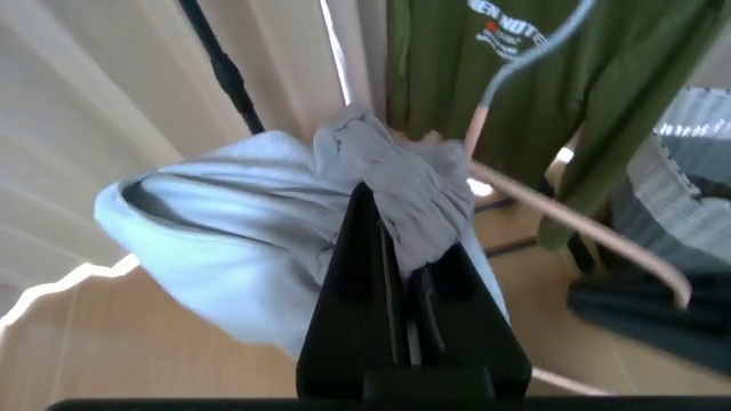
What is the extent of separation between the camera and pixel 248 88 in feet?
2.516

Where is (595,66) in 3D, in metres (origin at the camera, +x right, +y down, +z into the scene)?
(0.303, -0.175, 0.474)

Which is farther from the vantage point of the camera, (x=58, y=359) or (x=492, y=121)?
(x=58, y=359)

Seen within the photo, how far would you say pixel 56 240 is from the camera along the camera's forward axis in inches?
43.35

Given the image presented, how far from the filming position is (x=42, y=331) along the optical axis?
1334mm

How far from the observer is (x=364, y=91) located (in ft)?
2.578

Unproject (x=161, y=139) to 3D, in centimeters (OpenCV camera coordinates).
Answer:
(-43.0, -13.9, 81.8)

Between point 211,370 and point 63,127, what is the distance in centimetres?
79.5

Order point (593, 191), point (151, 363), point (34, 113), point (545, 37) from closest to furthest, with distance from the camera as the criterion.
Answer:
point (545, 37), point (593, 191), point (34, 113), point (151, 363)

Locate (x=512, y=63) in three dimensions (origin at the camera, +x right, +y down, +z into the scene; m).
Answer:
(0.230, -0.210, 0.560)

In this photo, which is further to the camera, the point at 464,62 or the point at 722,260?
the point at 722,260

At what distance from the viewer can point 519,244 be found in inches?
45.86

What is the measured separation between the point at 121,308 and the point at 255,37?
112.1 centimetres

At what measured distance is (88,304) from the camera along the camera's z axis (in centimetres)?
135.1

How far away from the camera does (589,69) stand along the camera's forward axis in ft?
1.569

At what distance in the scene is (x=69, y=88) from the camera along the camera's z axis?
721mm

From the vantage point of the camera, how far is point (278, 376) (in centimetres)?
111.2

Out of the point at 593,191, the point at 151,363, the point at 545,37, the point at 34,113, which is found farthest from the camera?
the point at 151,363

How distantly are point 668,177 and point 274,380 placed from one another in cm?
111.1

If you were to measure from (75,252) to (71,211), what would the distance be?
0.270m

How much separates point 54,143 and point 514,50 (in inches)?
35.27

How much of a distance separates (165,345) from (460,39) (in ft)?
4.099
